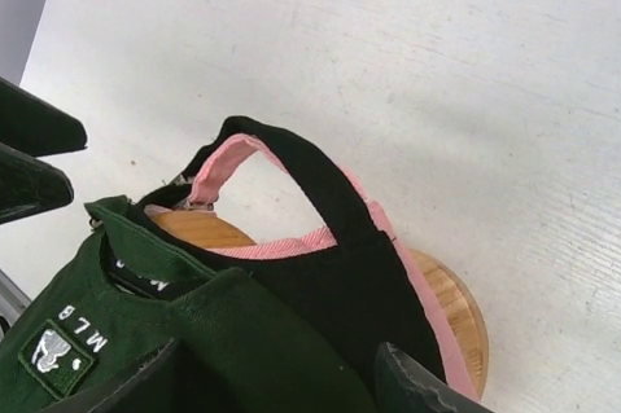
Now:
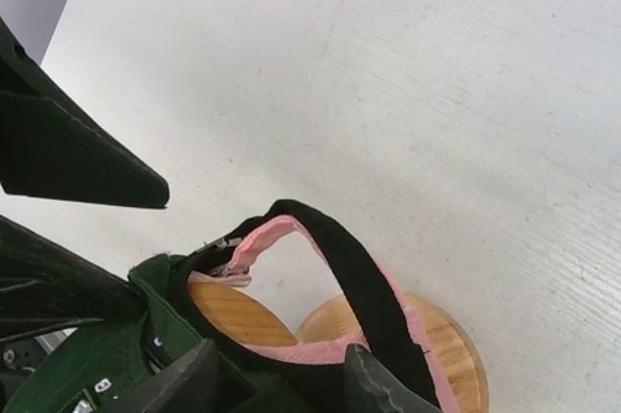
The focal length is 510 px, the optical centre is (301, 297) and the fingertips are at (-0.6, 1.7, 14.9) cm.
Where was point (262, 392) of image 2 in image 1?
[222, 277]
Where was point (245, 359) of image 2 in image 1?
[207, 258]
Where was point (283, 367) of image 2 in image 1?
[247, 264]
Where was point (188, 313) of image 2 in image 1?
[144, 224]
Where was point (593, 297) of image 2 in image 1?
[585, 223]
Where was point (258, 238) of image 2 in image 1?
[215, 165]
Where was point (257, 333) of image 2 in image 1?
[220, 243]
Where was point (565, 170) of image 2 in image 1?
[544, 100]
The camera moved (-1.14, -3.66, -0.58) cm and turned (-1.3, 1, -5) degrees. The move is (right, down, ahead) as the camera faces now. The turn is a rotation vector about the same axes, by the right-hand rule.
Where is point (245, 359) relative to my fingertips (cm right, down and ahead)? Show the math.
Match in image 1: (207, 258)
Lens distortion: small
Corrected for the turn = (207, 258) rotated by (1.3, -1, 5) degrees = (202, 238)
Parallax in y = 238 - 359 = -121 px
Pixels from centre = 238 - 297 = -59 px
Depth = (focal length × move down - pixels from centre × move ahead) / parallax = (510 × (-3.66) - (-59) × (-0.58)) / (-121) = (-1866.6 - 34.22) / (-121) = -1900.82 / (-121) = 15.7 cm
Right of the camera = (x - centre x) × depth / focal length = (245 - 301) × 15.7 / 510 = -1.7 cm
Down from the camera = (y - centre y) × depth / focal length = (359 - 297) × 15.7 / 510 = 1.9 cm
From the fingertips = (right, down, depth) - fingertips = (-1.7, 1.9, 15.7) - (-0.6, 1.7, 14.9) = (-1.1, 0.2, 0.8) cm
Between the fingers? yes
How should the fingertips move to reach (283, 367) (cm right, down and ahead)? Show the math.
Match in image 1: (247, 264)
Lens distortion: small
Corrected for the turn = (247, 264) rotated by (1.3, -1, 5) degrees = (241, 247)
Parallax in y = 247 - 367 = -120 px
Pixels from centre = 247 - 297 = -50 px
Depth = (focal length × move down - pixels from centre × move ahead) / parallax = (510 × (-3.66) - (-50) × (-0.58)) / (-120) = (-1866.6 - 29) / (-120) = -1895.6 / (-120) = 15.8 cm
Right of the camera = (x - centre x) × depth / focal length = (283 - 301) × 15.8 / 510 = -0.6 cm
Down from the camera = (y - centre y) × depth / focal length = (367 - 297) × 15.8 / 510 = 2.2 cm
From the fingertips = (right, down, depth) - fingertips = (-0.6, 2.2, 15.8) - (-0.6, 1.7, 14.9) = (0.0, 0.5, 0.9) cm
Between the fingers? yes
